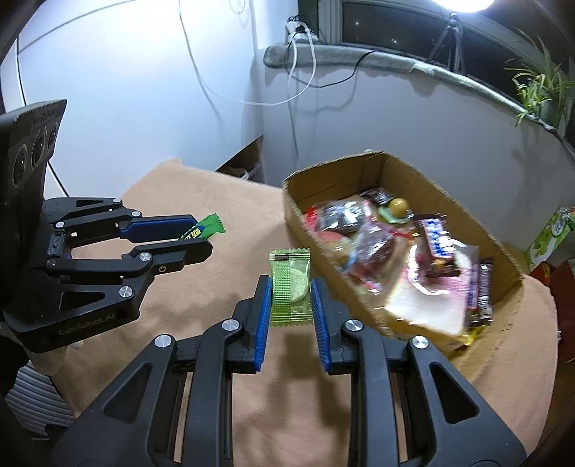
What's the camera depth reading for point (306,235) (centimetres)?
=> Approx. 19.9 centimeters
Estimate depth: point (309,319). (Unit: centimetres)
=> Approx. 11.5 centimeters
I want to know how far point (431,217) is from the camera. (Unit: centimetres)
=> Approx. 19.6 centimeters
